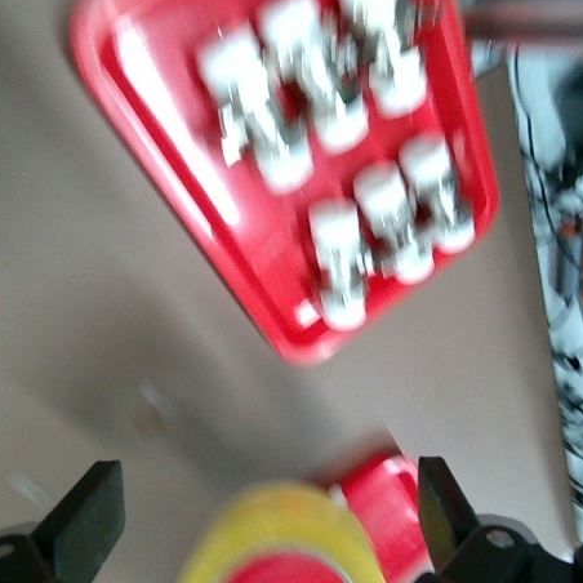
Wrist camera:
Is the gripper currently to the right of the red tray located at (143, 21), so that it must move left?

yes

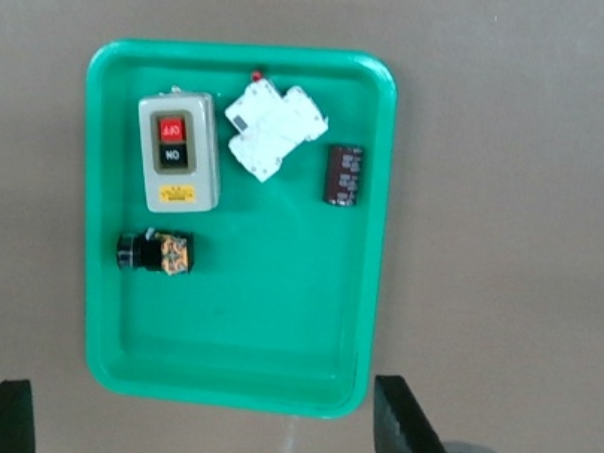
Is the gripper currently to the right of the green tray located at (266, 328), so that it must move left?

no

